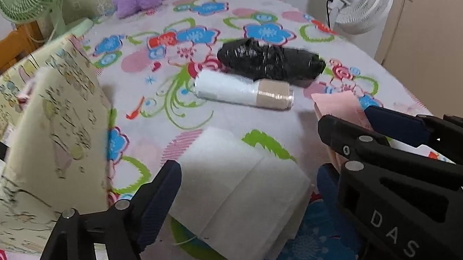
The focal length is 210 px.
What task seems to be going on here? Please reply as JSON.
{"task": "picking up or arranging small household items on a table"}
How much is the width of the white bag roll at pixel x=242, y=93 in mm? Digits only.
26
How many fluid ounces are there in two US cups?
There are 16 US fluid ounces in two US cups.
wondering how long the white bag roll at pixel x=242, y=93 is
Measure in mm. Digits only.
96
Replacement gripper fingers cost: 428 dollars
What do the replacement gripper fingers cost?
428 dollars
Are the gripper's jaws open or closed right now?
The gripper is open, with a wide gap between its black jaws.
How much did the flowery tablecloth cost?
The photo can't tell me what the tablecloth cost.
